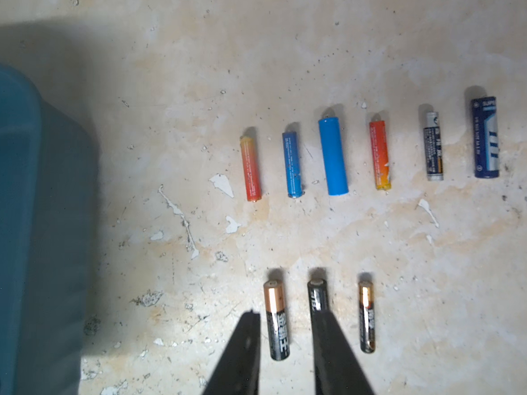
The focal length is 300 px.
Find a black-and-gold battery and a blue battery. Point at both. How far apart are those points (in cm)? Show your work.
Black-and-gold battery: pixel (274, 293), depth: about 20.5 cm
Blue battery: pixel (328, 125), depth: about 19.8 cm
Gap in the image plane: about 11.2 cm
Depth gap = 20.5 - 19.8 = 0.7 cm
Straight-line distance = sqrt(gap in the image plane^2 + depth gap^2) = sqrt(11.2^2 + 0.7^2) = 11.2 cm
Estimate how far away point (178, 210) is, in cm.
22.5
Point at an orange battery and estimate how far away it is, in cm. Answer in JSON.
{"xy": [378, 127], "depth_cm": 19.7}
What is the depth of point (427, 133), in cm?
19.5
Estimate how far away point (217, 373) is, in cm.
6.8
